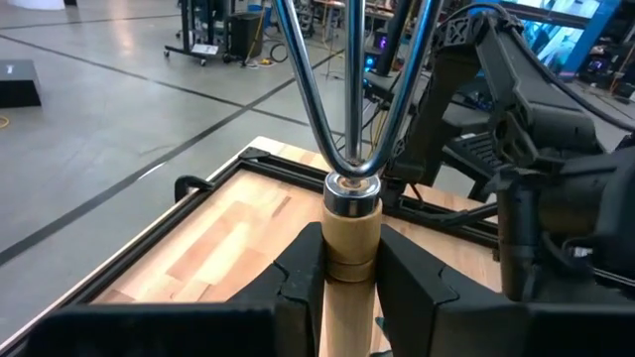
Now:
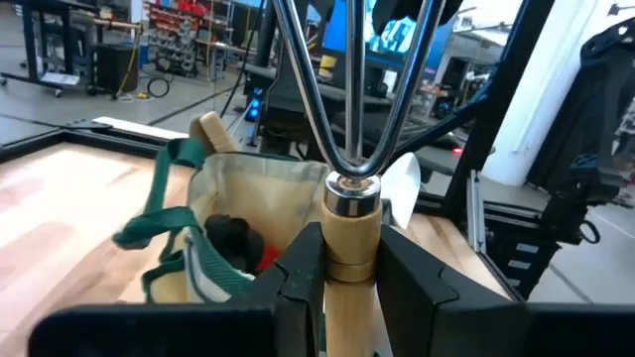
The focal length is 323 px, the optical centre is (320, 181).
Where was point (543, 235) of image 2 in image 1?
out of view
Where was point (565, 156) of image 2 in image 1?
out of view
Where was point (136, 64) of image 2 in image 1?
[261, 31]
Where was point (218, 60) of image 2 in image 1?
[334, 18]
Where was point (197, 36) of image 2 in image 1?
out of view
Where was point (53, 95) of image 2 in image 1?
[199, 64]
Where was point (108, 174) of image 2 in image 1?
[273, 203]
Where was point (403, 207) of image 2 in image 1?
hidden
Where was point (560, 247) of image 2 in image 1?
out of view
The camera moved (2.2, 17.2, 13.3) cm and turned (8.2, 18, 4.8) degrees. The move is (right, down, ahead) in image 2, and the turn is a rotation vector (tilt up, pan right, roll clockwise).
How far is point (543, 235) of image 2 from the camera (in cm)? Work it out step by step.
In image 1: out of view, so can't triangulate
Depth ≈ 63.7 cm
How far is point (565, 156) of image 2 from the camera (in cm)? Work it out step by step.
In image 1: out of view, so can't triangulate
Depth ≈ 394.4 cm
